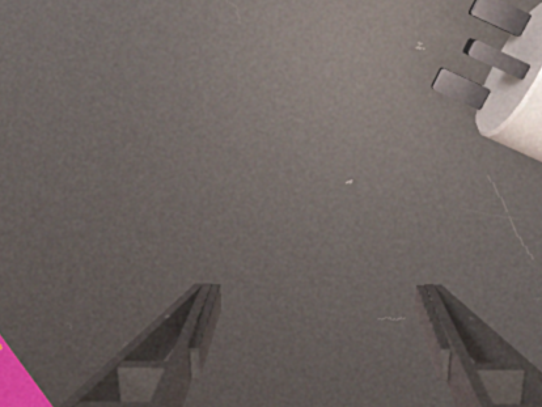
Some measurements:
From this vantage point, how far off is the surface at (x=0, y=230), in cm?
20.2 cm

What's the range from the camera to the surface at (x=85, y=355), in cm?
21.6 cm

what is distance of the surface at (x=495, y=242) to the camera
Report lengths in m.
0.185 m

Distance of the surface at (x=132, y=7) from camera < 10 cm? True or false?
false

